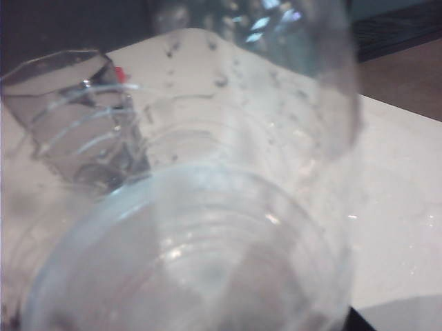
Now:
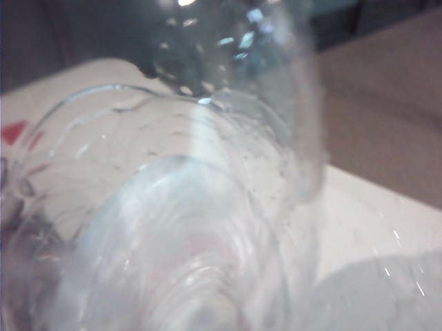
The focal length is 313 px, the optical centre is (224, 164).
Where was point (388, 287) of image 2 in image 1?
[419, 193]
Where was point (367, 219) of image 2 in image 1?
[411, 142]
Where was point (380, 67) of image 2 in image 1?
out of view
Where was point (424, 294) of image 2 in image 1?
out of view
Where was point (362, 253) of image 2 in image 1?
[398, 166]
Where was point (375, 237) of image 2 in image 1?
[415, 156]
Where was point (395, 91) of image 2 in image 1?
out of view
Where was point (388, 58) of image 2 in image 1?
out of view
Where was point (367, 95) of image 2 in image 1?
out of view
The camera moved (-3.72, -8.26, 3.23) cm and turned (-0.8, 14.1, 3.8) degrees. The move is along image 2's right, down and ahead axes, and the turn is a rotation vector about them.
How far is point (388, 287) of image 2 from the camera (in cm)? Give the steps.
Match in image 1: (419, 193)
Lens distortion: small
Corrected for the turn = (419, 193) rotated by (0.8, -14.1, -3.8) degrees = (326, 176)
Shift in y = 176 - 287 = -111 px
Pixels from centre = 176 - 164 = 12 px
Depth = (focal length * move down - pixels from centre * move ahead) / shift = (313 * (-8.26) - 12 * 3.23) / (-111) = (-2585.38 - 38.76) / (-111) = -2624.14 / (-111) = 23.6 cm
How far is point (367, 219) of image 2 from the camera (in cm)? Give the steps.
Match in image 1: (411, 142)
Lens distortion: small
Corrected for the turn = (411, 142) rotated by (0.8, -14.1, -3.8) degrees = (317, 131)
Shift in y = 131 - 219 = -88 px
Pixels from centre = 131 - 164 = -33 px
Depth = (focal length * move down - pixels from centre * move ahead) / shift = (313 * (-8.26) - (-33) * 3.23) / (-88) = (-2585.38 - (-106.59)) / (-88) = -2478.79 / (-88) = 28.2 cm
